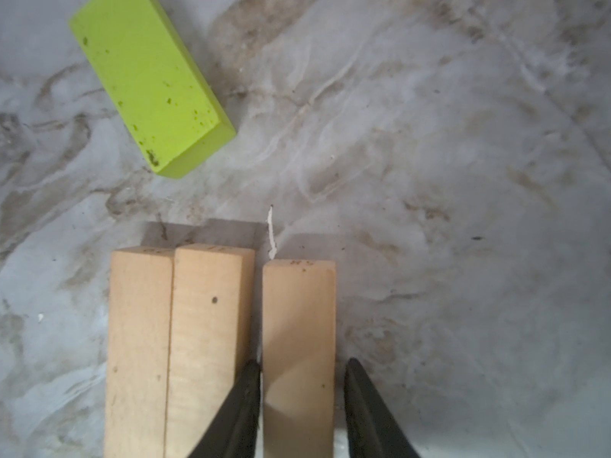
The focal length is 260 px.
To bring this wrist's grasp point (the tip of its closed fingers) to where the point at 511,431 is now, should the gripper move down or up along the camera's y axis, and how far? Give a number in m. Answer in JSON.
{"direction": "down", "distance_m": 0.018}

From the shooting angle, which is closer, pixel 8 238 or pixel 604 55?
pixel 604 55

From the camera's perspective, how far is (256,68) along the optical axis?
97 mm

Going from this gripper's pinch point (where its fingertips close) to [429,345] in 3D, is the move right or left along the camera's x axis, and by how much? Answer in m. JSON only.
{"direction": "right", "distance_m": 0.047}

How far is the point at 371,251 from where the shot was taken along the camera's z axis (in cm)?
9.5

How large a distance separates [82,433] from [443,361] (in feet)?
0.512

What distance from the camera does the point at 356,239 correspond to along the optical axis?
9.6 centimetres

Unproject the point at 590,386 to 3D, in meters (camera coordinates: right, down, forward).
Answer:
(0.098, 0.051, 0.090)

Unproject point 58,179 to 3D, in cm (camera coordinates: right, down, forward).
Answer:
(-10.6, -2.0, 10.9)

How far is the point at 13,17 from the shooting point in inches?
4.21

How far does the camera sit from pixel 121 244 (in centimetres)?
10.7

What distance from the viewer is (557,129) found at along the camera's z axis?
3.40 inches

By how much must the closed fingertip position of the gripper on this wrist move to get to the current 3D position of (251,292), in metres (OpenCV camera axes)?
(-0.018, -0.027, 0.001)

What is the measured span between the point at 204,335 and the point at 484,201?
107mm

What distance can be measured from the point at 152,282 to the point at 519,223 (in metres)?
0.129

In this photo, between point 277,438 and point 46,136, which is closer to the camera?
point 277,438

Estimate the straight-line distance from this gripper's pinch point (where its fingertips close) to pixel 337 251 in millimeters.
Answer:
44

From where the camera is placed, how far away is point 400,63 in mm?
91

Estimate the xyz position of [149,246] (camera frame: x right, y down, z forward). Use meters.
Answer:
(-0.064, 0.007, 0.105)

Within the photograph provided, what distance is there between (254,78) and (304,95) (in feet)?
0.067

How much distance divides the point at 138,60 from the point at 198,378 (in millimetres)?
105

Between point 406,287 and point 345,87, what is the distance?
0.072 metres

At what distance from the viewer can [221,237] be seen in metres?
0.102

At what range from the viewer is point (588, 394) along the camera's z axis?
0.090 m
